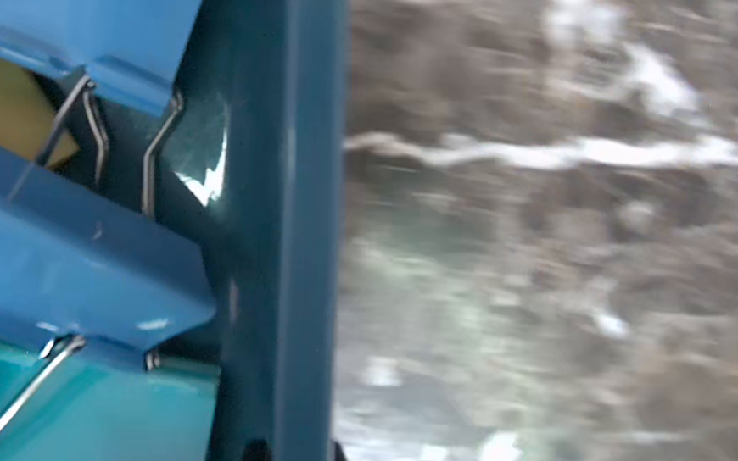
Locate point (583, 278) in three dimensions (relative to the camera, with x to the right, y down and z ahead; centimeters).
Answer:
(5.1, 1.0, 15.1)

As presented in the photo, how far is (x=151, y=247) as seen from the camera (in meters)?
0.101

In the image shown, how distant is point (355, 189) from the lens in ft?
0.440

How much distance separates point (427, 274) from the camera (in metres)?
0.143

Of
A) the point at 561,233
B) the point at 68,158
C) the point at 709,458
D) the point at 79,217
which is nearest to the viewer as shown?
the point at 79,217

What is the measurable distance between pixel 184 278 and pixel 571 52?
9.9 cm

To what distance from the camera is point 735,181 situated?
15.2 cm

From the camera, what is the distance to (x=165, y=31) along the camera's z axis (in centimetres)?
9.8

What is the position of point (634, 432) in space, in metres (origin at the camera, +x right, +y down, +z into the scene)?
(0.066, 0.047, 0.164)

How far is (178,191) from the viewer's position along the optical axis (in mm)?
122

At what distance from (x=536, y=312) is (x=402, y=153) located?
51mm

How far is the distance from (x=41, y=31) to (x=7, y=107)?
19mm

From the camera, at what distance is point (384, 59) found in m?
0.127

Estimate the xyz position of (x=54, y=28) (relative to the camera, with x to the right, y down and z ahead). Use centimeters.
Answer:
(-5.6, -3.4, 9.2)

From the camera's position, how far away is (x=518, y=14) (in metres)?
0.131

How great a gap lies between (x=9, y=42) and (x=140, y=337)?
56 millimetres

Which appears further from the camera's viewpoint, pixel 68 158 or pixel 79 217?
pixel 68 158

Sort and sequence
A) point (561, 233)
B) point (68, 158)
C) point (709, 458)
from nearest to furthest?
point (68, 158), point (561, 233), point (709, 458)

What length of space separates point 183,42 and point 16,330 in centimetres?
5.8

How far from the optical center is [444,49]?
5.10 inches

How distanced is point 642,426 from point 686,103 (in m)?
0.077

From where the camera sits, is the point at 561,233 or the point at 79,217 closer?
the point at 79,217
